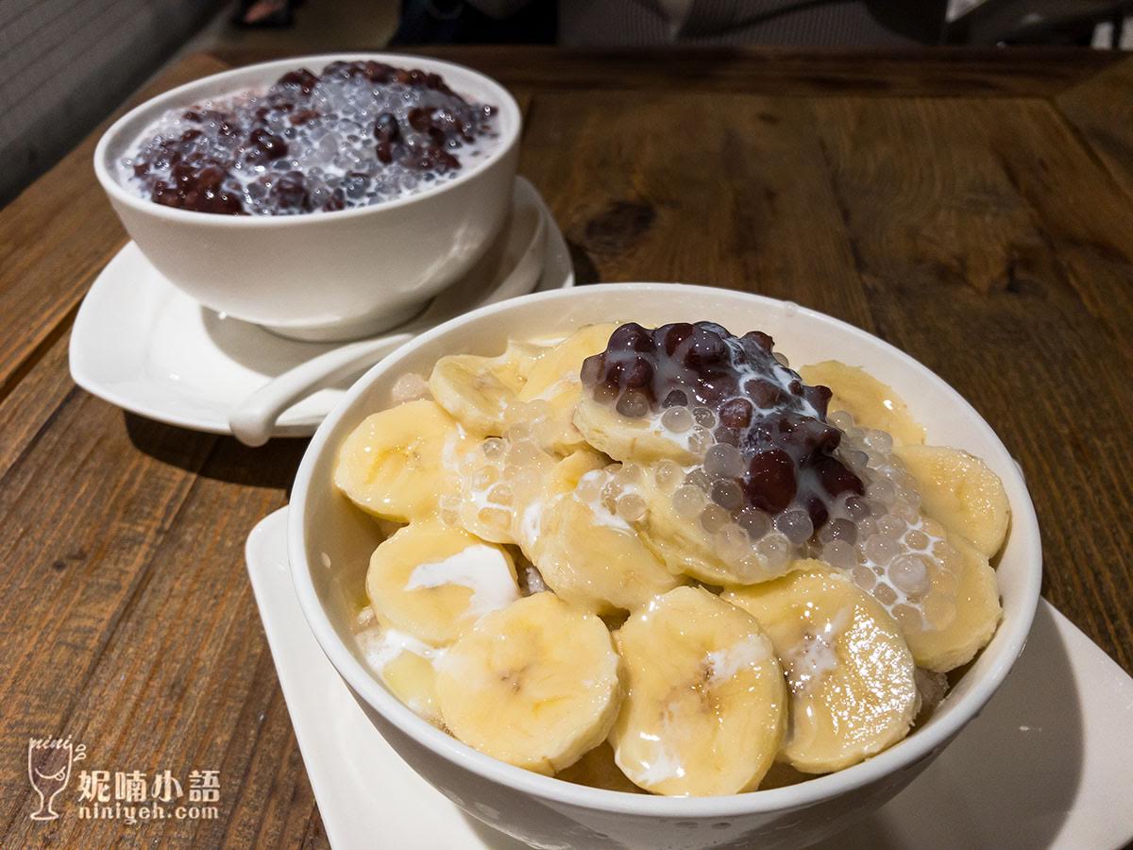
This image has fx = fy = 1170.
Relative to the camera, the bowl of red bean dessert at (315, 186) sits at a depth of 0.370 metres.
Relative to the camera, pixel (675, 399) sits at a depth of 0.265 metres.
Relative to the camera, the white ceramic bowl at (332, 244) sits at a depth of 0.350 metres.
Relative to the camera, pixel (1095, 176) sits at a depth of 0.484 metres.
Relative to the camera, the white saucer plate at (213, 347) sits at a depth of 0.391 metres.
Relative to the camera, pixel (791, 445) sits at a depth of 0.259 metres.
